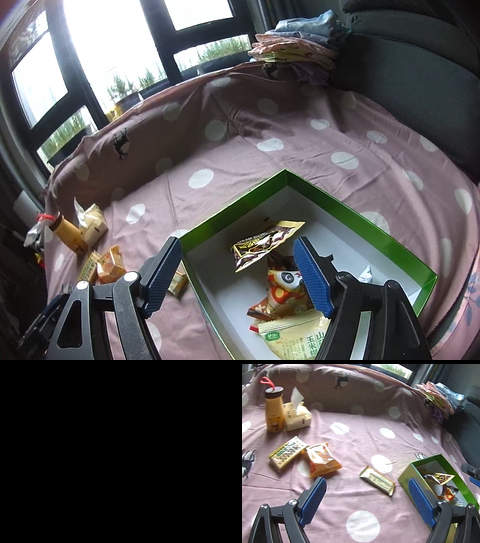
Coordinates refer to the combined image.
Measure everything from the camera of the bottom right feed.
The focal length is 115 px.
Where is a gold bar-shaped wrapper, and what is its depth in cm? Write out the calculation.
Location: (377, 480)
Opposite edges: (362, 470), (394, 490)
Apparent size = sqrt((394 - 362)^2 + (490 - 470)^2) = 38 px
Real size: about 9.6 cm
Depth = focal length * real size / apparent size = 115 * 9.6 / 38 = 29.1 cm
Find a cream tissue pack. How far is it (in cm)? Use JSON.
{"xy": [298, 416], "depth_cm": 30.1}
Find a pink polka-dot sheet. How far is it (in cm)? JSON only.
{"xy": [349, 429], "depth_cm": 41.8}
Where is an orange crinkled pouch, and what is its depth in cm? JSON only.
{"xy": [322, 460], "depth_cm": 24.3}
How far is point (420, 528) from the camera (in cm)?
20.7
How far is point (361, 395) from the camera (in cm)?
53.6
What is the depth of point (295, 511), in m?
0.06
